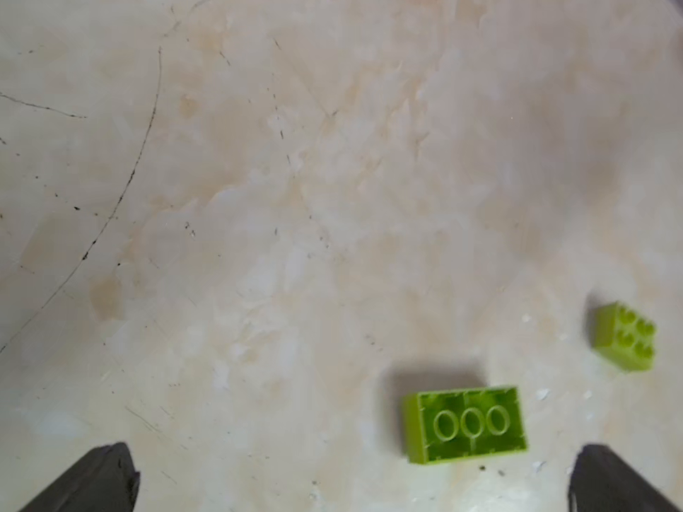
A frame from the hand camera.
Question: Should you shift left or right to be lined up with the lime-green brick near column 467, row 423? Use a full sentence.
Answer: Aligning the TCP with the lime-green brick near column 467, row 423 requires a shift to the right.

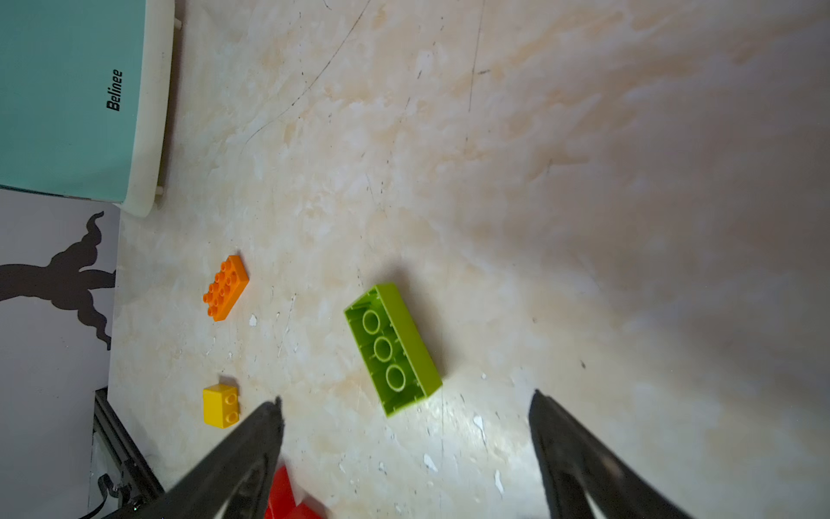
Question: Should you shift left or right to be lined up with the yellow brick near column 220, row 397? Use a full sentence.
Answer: Aligning the TCP with the yellow brick near column 220, row 397 requires a shift to the left.

